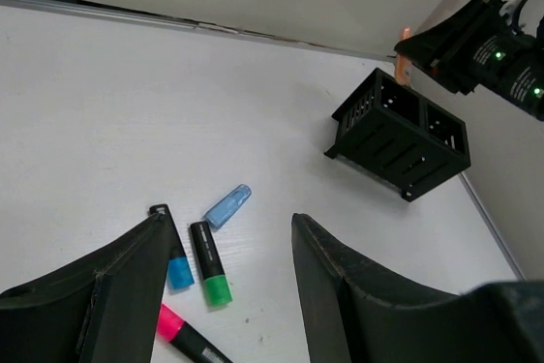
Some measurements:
What's the lateral misalignment of the pink cap relative to the jaws? Use millimetres. No need to be exact. Positive means left.
72
Looking down the gripper's axis, how far ahead of the tips is the pink cap? Use millimetres. No need to be exact.
49
